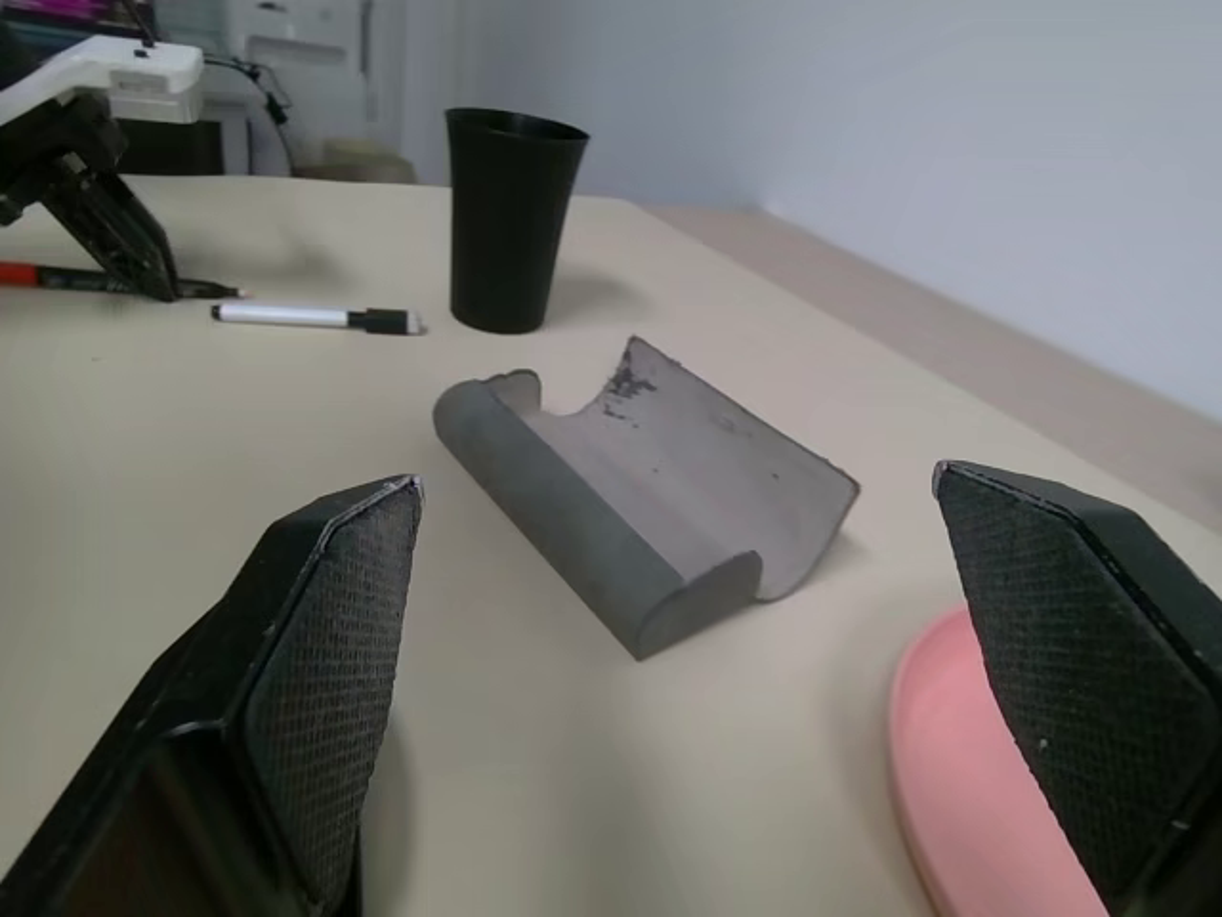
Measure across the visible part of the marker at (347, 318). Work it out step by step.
Real size ~ 10.9 cm
Edges: (212, 309), (422, 324)
Size in pixels = sqrt((422 - 212)**2 + (324 - 309)**2) = 211 px
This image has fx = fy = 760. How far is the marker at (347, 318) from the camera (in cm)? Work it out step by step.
Depth = focal length * real size / size in pixels = 760 * 10.9 / 211 = 39.3 cm
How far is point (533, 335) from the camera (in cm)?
46.3
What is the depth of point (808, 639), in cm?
26.5
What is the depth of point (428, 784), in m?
0.192
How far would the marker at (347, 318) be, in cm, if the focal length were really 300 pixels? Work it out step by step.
Depth = focal length * real size / size in pixels = 300 * 10.9 / 211 = 15.5 cm
